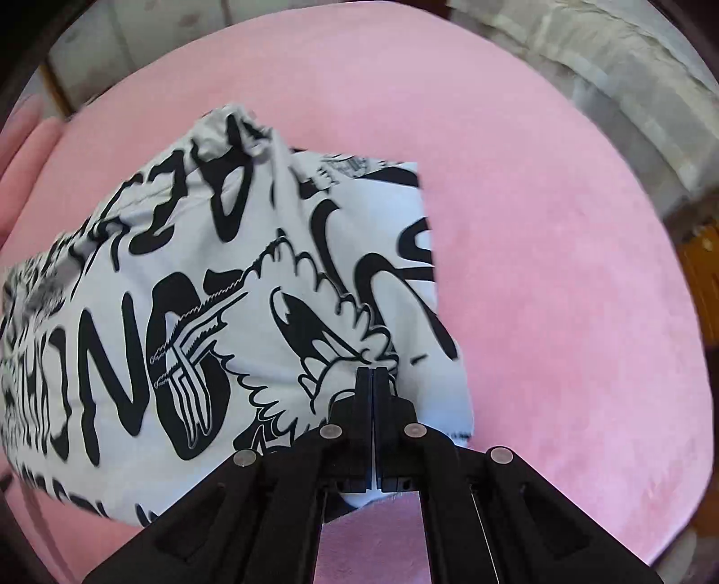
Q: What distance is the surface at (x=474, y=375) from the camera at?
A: 0.144 m
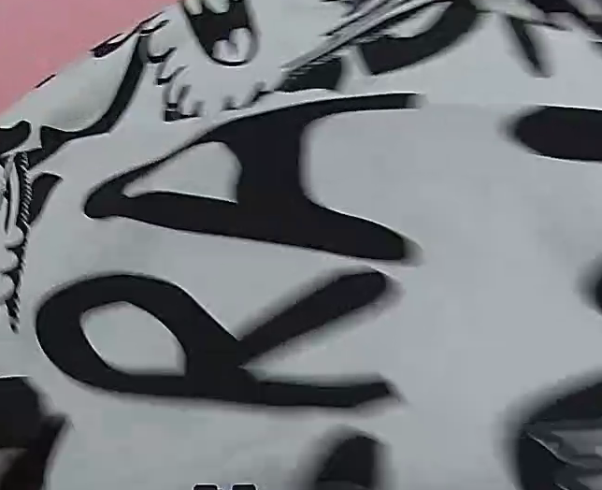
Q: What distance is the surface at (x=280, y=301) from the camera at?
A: 0.158 m
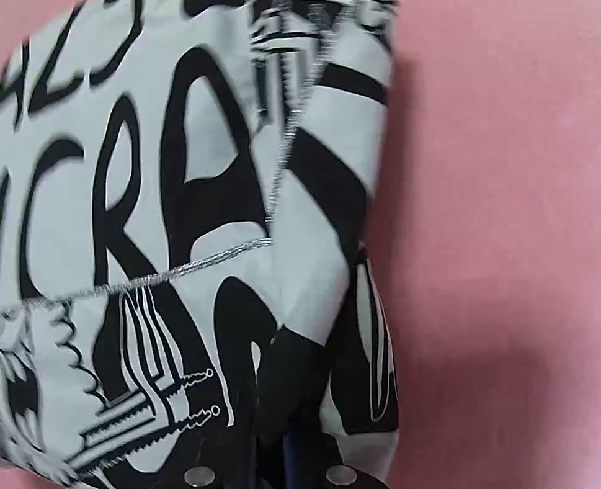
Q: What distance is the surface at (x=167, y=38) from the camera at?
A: 0.173 m
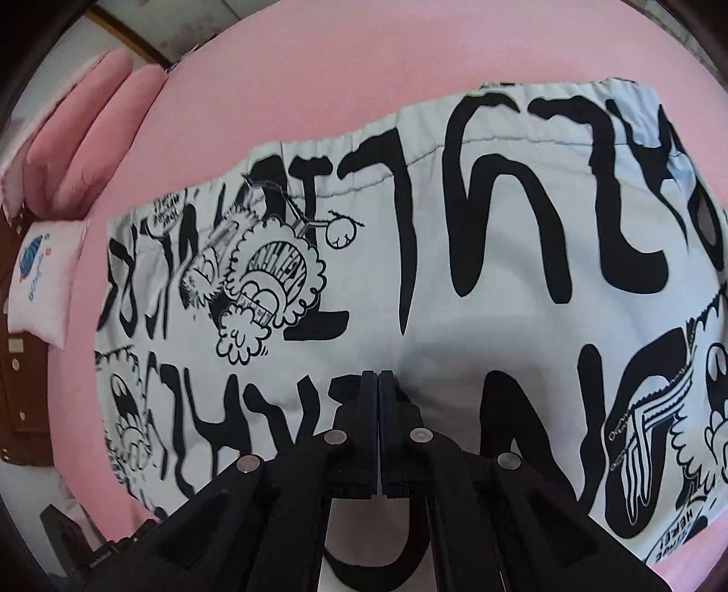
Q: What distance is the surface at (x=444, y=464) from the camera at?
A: 0.068 m
